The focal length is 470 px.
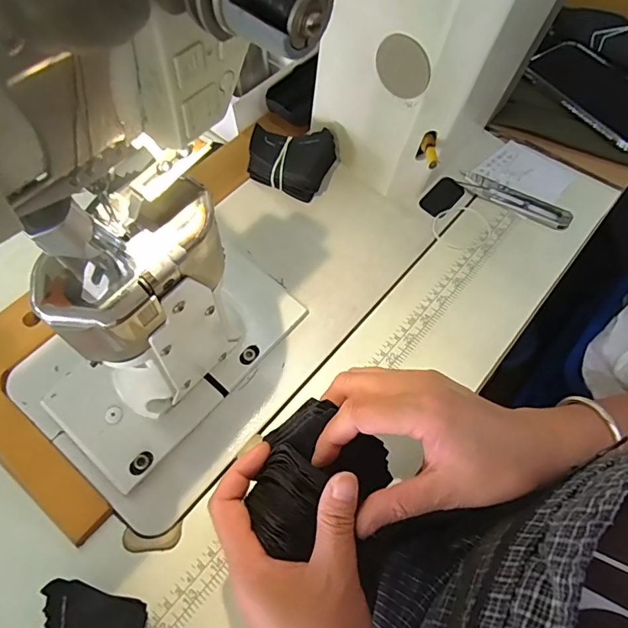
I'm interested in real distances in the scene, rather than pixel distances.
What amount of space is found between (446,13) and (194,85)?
0.243m

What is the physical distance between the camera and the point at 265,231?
1.455 ft

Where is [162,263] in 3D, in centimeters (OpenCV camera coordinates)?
(-7.3, -2.4, 22.3)

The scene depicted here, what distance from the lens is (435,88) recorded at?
35.2 centimetres

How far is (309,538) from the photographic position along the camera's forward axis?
0.813ft

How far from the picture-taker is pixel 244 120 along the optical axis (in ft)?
1.599

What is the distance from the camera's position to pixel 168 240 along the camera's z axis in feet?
0.737

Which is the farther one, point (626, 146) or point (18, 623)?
point (626, 146)

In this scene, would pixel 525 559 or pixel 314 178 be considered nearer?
pixel 525 559

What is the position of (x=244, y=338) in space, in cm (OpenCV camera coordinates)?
(-5.8, 2.0, 38.4)

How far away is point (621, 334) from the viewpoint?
0.457 m

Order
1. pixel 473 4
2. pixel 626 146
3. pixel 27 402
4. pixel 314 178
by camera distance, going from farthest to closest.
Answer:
1. pixel 626 146
2. pixel 314 178
3. pixel 27 402
4. pixel 473 4

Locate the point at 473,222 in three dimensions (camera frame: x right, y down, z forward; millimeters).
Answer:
(158, -91, 461)

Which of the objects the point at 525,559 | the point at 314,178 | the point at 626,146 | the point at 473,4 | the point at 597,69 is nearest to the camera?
the point at 525,559

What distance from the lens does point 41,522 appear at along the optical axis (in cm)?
33.5

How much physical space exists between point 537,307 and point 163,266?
0.334 meters

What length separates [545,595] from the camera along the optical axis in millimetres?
189

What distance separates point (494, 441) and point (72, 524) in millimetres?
292

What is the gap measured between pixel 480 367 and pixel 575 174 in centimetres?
25.5

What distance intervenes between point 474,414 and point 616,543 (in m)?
0.084

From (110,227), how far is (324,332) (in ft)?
0.723

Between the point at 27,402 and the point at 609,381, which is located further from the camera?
the point at 609,381

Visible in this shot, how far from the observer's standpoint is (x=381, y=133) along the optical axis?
41.6 centimetres
